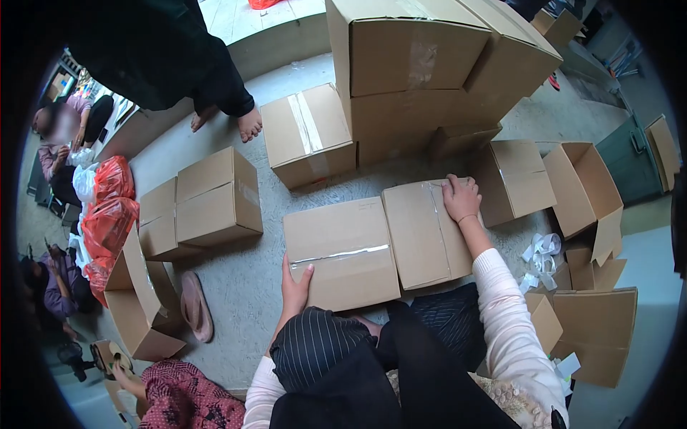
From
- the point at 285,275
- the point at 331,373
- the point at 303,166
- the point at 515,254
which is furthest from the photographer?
the point at 515,254

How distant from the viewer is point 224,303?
0.621 metres

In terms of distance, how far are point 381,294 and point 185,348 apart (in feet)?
2.732

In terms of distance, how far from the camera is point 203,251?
63.6 centimetres

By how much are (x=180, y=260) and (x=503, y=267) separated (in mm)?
995

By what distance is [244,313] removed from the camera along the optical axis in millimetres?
614

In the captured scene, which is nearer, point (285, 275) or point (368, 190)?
point (285, 275)

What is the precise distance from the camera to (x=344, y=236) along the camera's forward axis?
47.6 centimetres

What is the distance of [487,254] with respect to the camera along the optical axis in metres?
0.363

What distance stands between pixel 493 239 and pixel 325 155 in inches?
23.25

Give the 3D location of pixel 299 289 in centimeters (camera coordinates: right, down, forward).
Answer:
(-11.7, 14.1, 44.1)

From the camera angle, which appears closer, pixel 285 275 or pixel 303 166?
pixel 285 275

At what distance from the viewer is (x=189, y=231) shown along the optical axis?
0.496 m

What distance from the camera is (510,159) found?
1.636ft

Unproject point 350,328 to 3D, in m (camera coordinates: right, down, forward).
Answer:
(-0.005, 0.144, 0.276)

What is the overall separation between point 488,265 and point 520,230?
470 mm

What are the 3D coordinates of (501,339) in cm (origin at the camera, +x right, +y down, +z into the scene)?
(21.3, 17.0, 23.4)

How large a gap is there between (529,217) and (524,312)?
0.595 metres

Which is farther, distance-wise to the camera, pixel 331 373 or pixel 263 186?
pixel 263 186

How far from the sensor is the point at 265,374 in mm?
326

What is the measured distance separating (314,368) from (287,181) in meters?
0.497

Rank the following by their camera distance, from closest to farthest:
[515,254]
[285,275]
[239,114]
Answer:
1. [285,275]
2. [515,254]
3. [239,114]

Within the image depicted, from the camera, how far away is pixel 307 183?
67.0cm
